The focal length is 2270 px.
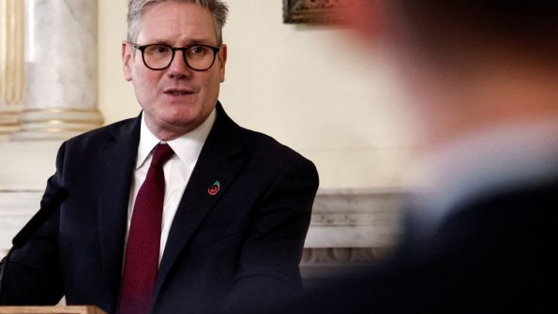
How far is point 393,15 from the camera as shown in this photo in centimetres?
122

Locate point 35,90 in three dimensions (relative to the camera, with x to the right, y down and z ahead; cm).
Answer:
(-119, -33, 1107)

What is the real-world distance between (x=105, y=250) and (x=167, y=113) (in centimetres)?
44

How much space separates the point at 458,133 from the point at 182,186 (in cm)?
451

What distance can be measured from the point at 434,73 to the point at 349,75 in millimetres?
54

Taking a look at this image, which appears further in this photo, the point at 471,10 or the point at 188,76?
the point at 188,76

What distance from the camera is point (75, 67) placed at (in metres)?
11.1

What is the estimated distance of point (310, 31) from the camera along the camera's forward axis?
10.2 metres

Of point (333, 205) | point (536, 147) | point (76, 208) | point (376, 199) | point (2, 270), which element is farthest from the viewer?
point (333, 205)

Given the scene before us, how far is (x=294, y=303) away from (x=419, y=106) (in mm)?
219

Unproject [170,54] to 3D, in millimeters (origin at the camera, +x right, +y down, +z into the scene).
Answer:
(-279, -262, 5805)

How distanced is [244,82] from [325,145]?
0.57 metres

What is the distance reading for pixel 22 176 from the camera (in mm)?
11007

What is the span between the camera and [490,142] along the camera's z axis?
121 centimetres

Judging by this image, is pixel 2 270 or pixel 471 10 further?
pixel 2 270

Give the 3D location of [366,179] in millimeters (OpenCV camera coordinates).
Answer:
(57, 15, 1474)

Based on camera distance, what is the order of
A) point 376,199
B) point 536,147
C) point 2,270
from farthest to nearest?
1. point 2,270
2. point 376,199
3. point 536,147

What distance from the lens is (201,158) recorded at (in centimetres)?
568

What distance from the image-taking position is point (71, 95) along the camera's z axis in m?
11.1

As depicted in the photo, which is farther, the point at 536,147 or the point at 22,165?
the point at 22,165

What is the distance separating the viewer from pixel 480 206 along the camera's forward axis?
122 cm

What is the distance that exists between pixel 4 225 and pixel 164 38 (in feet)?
16.3

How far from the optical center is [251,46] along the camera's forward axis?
434 inches
